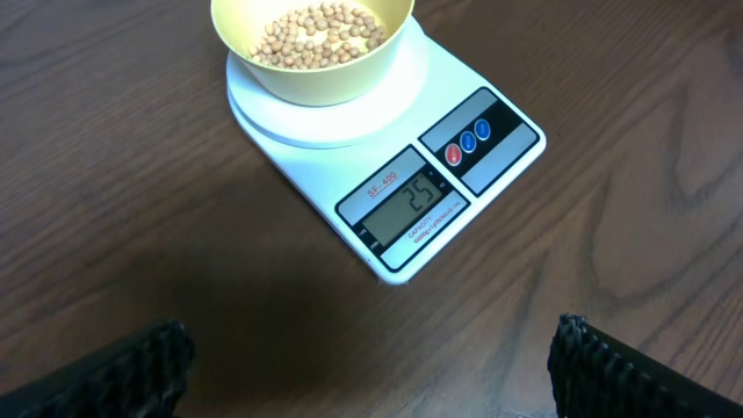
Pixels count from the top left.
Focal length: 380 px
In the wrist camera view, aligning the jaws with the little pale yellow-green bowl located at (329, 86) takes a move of 3 centimetres left and 4 centimetres up.
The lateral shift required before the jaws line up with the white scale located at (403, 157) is 2 centimetres right.
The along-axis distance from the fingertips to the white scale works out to 16 centimetres.
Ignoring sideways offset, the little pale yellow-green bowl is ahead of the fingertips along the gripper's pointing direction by 16 centimetres.
